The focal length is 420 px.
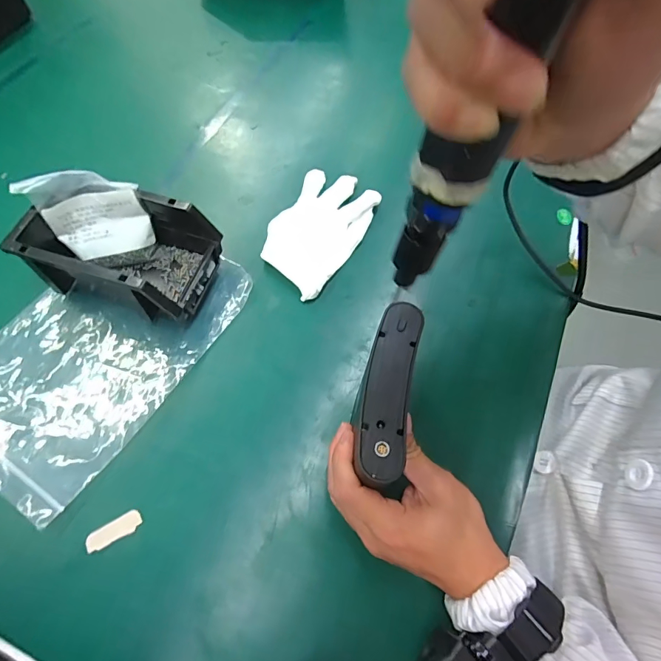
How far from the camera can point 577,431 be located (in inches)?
15.29

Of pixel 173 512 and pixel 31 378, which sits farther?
pixel 31 378

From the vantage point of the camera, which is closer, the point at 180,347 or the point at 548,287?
the point at 180,347

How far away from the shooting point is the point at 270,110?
0.557 m

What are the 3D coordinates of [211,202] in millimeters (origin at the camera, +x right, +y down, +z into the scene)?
(-141, -150, 492)

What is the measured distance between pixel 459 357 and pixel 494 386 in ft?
0.134

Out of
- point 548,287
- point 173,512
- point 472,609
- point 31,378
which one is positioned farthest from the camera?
point 548,287

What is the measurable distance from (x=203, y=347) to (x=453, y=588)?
0.283m

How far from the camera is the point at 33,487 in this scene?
31.9 cm

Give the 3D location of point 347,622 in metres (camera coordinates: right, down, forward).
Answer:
(0.013, 0.216, 0.303)

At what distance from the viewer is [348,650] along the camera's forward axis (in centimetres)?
29.5

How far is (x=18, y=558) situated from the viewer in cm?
29.9

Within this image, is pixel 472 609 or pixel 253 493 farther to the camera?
pixel 253 493

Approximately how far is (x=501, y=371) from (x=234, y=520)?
278mm

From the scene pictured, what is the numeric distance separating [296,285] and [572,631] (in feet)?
1.119

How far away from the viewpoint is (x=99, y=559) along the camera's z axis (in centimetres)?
30.8

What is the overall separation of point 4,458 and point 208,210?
12.26 inches

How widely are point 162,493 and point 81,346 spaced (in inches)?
6.49

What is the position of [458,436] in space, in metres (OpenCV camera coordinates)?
(0.112, 0.093, 0.365)

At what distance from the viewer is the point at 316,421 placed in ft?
1.207

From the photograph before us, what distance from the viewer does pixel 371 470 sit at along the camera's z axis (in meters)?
0.250

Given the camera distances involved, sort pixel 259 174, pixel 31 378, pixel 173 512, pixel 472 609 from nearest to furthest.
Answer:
pixel 472 609 → pixel 173 512 → pixel 31 378 → pixel 259 174

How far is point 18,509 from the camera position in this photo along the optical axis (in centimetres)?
31.2
